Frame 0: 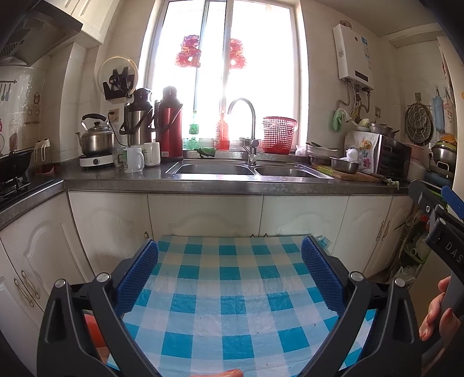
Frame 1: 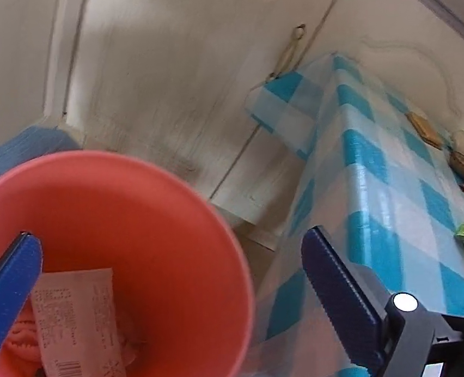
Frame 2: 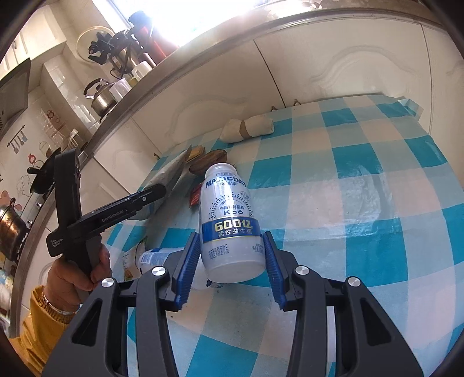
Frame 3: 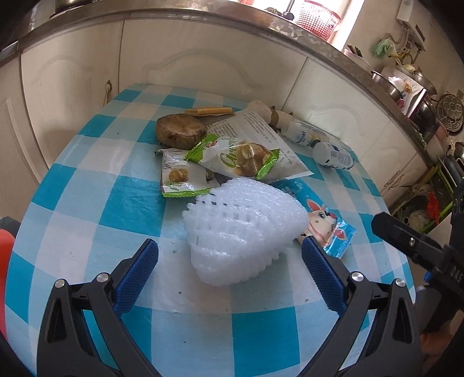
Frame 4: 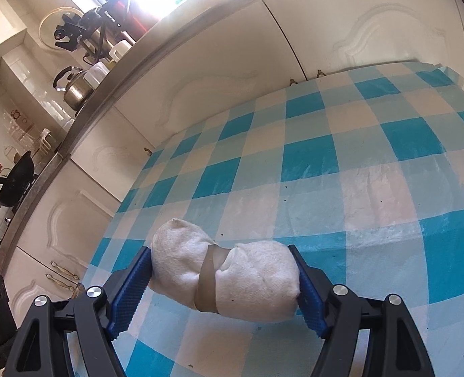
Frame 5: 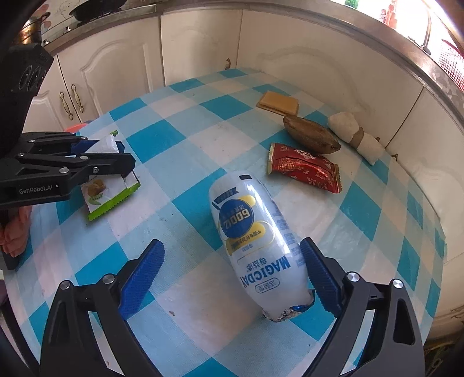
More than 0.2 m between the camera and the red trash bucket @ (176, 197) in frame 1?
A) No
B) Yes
B
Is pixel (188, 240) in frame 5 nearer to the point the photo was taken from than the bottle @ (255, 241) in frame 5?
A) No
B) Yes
A
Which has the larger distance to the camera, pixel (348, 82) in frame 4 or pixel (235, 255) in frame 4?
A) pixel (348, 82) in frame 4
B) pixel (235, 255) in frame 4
A
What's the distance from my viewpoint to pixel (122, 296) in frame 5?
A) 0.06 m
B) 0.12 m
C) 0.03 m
A
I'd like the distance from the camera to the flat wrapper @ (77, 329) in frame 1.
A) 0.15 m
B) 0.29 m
B
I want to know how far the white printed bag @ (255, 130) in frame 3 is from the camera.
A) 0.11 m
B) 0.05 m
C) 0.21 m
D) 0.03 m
C
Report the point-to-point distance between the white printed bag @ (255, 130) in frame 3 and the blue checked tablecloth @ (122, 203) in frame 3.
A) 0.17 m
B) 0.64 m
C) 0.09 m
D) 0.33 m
A
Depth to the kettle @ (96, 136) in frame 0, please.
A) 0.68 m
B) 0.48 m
A
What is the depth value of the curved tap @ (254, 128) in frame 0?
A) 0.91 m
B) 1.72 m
A
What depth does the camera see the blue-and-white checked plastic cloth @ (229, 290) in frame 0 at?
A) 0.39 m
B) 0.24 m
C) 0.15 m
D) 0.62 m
A
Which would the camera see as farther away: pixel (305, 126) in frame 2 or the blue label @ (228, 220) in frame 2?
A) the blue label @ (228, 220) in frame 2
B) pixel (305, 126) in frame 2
B
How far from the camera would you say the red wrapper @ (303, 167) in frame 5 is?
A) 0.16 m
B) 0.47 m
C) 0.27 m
A
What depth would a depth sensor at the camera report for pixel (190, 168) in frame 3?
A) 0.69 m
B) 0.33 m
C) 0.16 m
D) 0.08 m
C
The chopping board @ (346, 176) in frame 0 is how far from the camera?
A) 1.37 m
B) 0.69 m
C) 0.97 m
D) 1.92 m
B
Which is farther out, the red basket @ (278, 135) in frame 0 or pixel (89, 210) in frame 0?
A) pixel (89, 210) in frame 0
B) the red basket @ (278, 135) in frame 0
B
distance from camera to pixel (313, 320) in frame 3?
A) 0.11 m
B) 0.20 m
A
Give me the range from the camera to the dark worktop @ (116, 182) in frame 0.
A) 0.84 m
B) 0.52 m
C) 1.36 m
B
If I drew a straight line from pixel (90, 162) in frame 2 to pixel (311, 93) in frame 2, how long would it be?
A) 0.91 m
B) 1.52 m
A
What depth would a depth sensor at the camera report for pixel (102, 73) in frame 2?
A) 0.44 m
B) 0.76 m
B
